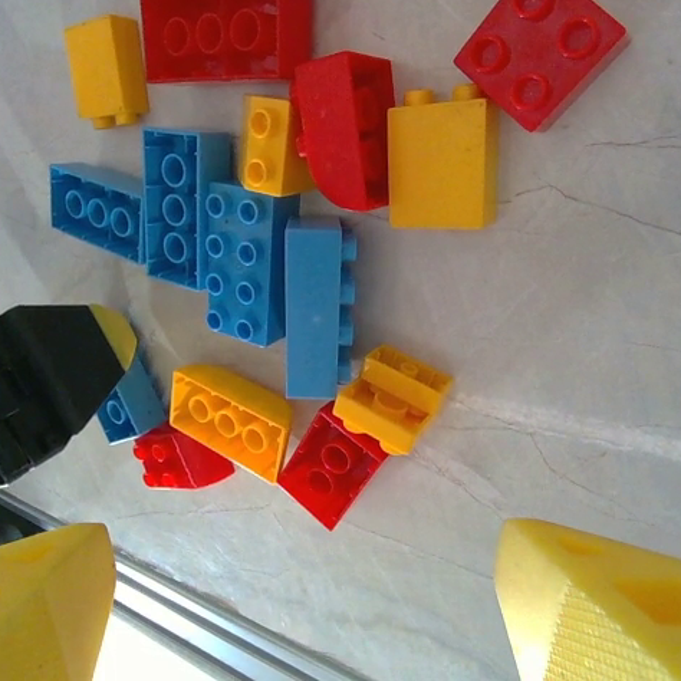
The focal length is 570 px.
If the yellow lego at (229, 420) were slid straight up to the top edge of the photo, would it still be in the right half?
No.
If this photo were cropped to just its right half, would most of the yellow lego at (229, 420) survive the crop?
No.
